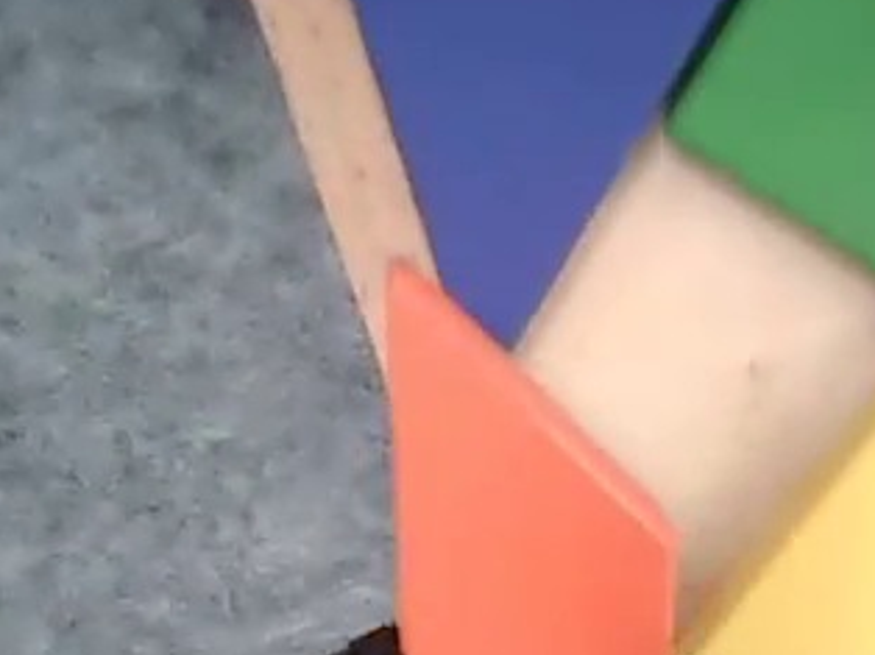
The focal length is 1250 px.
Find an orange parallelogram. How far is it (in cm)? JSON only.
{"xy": [525, 634], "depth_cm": 12.9}
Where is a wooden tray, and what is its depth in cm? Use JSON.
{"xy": [338, 107], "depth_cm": 13.6}
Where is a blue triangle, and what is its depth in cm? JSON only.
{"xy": [544, 48], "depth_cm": 13.2}
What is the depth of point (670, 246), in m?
0.14
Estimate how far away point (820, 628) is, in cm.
16.2
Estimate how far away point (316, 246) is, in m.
0.15
